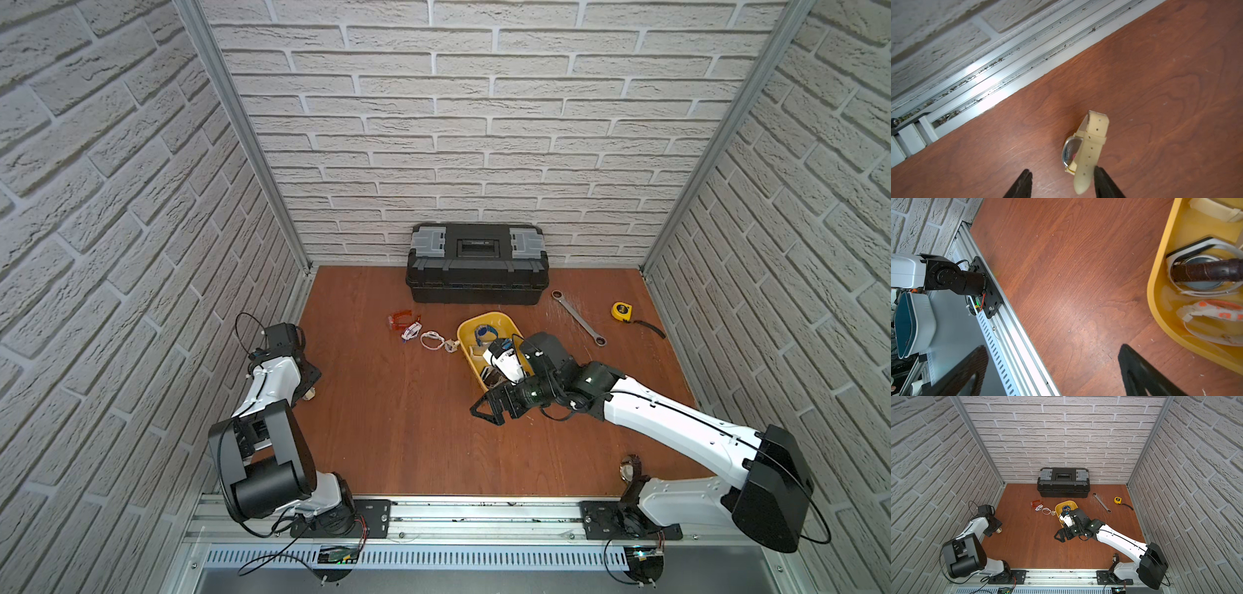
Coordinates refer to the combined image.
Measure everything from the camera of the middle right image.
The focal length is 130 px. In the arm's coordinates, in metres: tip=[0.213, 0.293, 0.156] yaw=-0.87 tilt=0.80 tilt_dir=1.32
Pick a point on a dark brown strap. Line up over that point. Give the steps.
Dark brown strap: pixel (1209, 271)
Going straight down, the gripper lands at: (1101, 324)
Gap right in the picture ≈ 0.111 m
Gap up in the picture ≈ 0.062 m
Picture right, in the arm's axes = (cos(yaw), sin(yaw)) = (cos(-0.87), sin(-0.87)) = (0.645, -0.764)
Picture up, in the arm's axes = (-sin(yaw), cos(yaw)) = (0.764, 0.645)
Move = gap right · picture right + gap up · picture up = 0.111 · (0.645, -0.764) + 0.062 · (0.764, 0.645) = (0.119, -0.045) m
Goal = tip + move = (0.213, 0.293) + (0.119, -0.045) = (0.332, 0.248) m
Distance to move = √(0.119² + (-0.045)²) = 0.127 m
Lined up before the move (within 0.02 m)? 0.127 ≥ 0.02, so no
